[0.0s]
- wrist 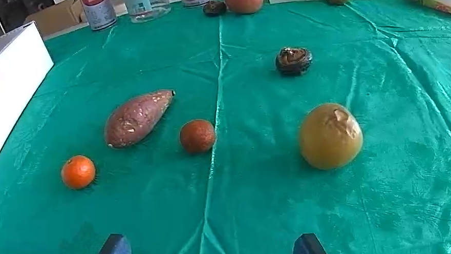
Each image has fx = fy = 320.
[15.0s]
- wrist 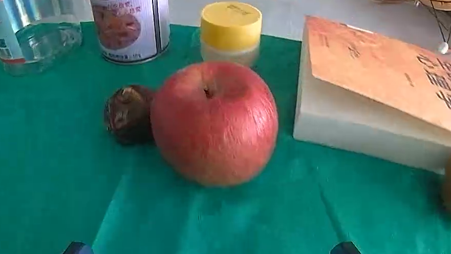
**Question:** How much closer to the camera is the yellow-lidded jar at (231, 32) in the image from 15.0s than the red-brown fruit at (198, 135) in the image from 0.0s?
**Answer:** 6.5 centimetres

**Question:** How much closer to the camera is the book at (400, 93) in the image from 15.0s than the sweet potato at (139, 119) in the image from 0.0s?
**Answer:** 12.3 centimetres

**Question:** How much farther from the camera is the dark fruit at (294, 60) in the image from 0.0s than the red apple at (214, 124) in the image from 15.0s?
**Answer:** 19.1 centimetres

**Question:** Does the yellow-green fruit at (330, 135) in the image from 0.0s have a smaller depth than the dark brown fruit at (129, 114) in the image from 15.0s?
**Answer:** No

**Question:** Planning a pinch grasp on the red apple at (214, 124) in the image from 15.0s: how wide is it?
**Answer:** 6.4 centimetres

